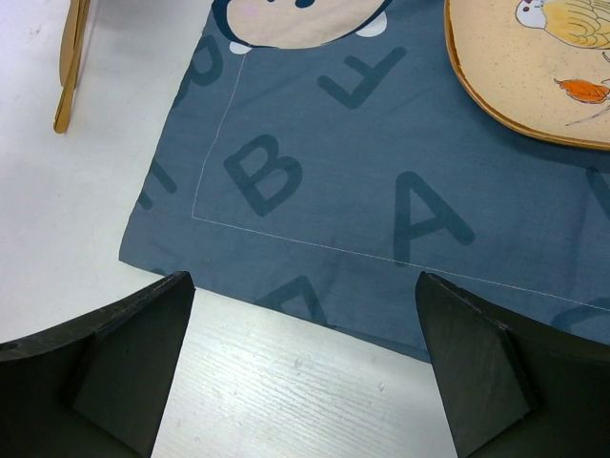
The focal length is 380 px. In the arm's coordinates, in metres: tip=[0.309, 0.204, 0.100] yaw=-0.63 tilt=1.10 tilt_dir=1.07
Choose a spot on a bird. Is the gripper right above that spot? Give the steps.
Bird: at (579, 23)
Where the gripper would land: (340, 293)
Offset right in the picture ≈ 0.153 m
Offset up in the picture ≈ 0.159 m
Picture right, in the arm's axes = (cos(yaw), sin(yaw)) = (cos(-0.63), sin(-0.63)) = (0.808, -0.589)
Picture up, in the arm's axes = (-sin(yaw), cos(yaw)) = (0.589, 0.808)
Move = offset right * picture right + offset up * picture up = 0.153 * (0.808, -0.589) + 0.159 * (0.589, 0.808) = (0.217, 0.038) m
Goal = tip + move = (0.309, 0.204) + (0.217, 0.038) = (0.526, 0.242) m
Distance to move = sqrt(0.217^2 + 0.038^2) = 0.220 m
Lined up (within 0.02 m)? 0.220 >= 0.02, so no
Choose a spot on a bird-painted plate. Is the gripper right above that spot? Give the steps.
Bird-painted plate: at (530, 59)
Where the gripper would land: (340, 293)
Offset right in the picture ≈ 0.124 m
Offset up in the picture ≈ 0.140 m
Picture right, in the arm's axes = (cos(yaw), sin(yaw)) = (cos(-0.63), sin(-0.63)) = (0.808, -0.589)
Picture up, in the arm's axes = (-sin(yaw), cos(yaw)) = (0.589, 0.808)
Move = offset right * picture right + offset up * picture up = 0.124 * (0.808, -0.589) + 0.140 * (0.589, 0.808) = (0.183, 0.040) m
Goal = tip + move = (0.309, 0.204) + (0.183, 0.040) = (0.492, 0.244) m
Distance to move = sqrt(0.183^2 + 0.040^2) = 0.187 m
Lined up (within 0.02 m)? 0.187 >= 0.02, so no
